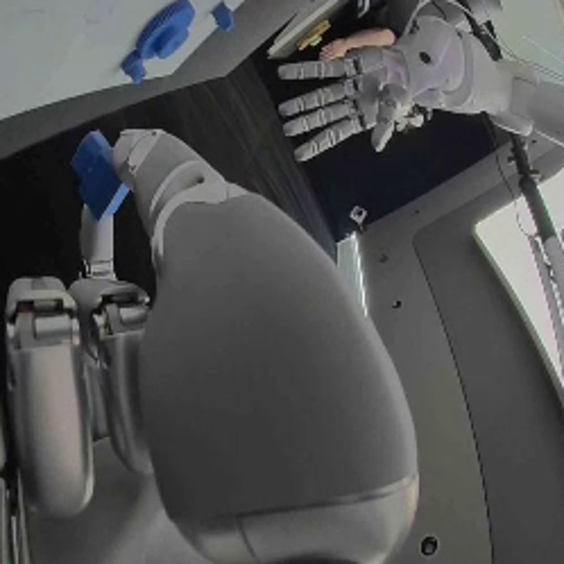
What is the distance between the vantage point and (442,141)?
2933 millimetres

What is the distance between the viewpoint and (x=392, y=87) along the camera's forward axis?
1.232 ft

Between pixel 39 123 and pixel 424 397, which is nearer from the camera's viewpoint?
pixel 39 123

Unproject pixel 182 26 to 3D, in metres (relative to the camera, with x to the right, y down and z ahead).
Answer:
(-0.075, -0.179, 0.217)

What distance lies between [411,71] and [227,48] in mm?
336

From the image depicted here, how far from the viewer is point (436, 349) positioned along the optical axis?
184.8cm

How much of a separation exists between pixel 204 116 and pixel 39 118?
1201mm

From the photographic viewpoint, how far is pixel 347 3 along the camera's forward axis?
1.67 metres

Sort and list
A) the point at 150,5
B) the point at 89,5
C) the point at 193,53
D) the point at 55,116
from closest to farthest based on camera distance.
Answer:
the point at 89,5 → the point at 150,5 → the point at 55,116 → the point at 193,53

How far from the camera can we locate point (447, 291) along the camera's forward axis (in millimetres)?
2105

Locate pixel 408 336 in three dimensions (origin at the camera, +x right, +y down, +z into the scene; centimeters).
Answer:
(86.2, 29.1, 203.9)

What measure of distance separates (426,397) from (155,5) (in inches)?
74.10

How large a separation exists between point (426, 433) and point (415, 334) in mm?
614

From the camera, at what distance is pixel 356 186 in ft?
10.43

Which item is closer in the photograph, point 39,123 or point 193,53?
point 39,123

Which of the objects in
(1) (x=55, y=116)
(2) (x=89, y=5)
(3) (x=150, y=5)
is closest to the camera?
(2) (x=89, y=5)

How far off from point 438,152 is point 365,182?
0.82 m

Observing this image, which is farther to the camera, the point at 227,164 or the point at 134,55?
the point at 227,164

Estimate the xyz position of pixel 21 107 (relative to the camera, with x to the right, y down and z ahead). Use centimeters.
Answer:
(-17.3, -9.8, 14.0)

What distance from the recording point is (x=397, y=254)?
2721 mm

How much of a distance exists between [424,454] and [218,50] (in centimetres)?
165.0

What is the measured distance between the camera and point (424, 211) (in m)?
2.92

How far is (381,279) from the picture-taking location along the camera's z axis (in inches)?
102.76
